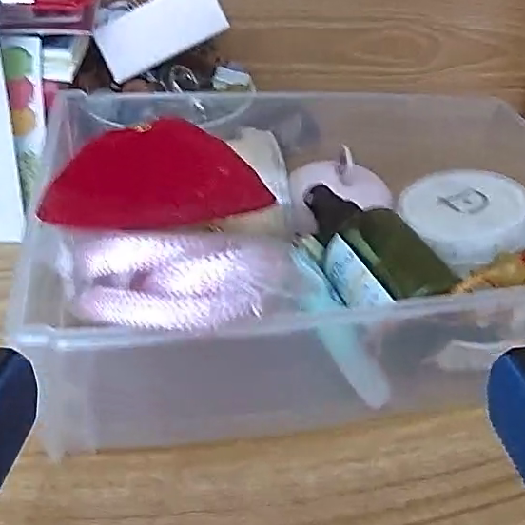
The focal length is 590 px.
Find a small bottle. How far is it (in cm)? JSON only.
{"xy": [376, 258], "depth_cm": 21.6}
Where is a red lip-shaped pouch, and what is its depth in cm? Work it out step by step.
Location: (154, 176)
Edges: (46, 190), (246, 163)
Apparent size = √((246 - 46)² + (190 - 163)²) = 202 px
Actual size ≈ 7.0 cm
Distance from the camera = focal length · actual size / apparent size = 590 · 7.0 / 202 = 20.4 cm
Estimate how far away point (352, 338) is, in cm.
18.4
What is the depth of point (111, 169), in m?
0.20
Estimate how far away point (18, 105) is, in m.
0.28
